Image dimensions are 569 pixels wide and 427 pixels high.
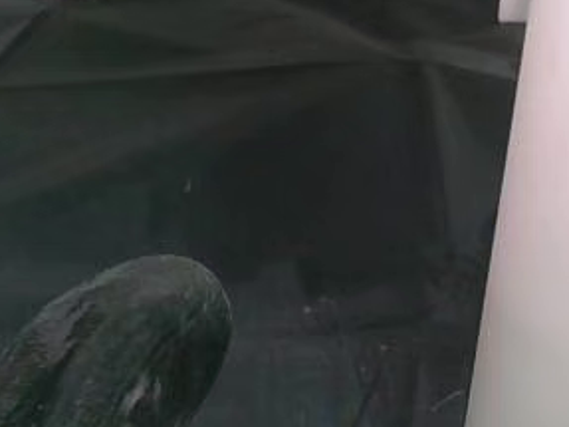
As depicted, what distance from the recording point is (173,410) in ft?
0.260

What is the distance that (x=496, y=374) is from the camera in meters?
0.086

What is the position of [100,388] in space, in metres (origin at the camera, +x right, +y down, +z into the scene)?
(-0.015, 0.015, 0.071)

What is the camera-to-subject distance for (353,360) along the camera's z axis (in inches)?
8.11

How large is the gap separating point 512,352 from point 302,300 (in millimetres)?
149

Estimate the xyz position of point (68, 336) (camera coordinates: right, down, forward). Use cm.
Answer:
(-1.9, 1.1, 7.6)

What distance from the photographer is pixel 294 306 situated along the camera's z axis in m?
0.227

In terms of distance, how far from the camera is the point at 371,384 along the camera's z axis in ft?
0.651

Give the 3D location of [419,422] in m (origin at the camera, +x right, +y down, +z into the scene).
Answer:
(0.032, 0.049, 0.186)

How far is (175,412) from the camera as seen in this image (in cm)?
8.0

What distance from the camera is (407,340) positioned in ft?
0.698

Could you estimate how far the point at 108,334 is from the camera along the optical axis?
0.251 ft

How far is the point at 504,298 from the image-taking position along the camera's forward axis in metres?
0.082
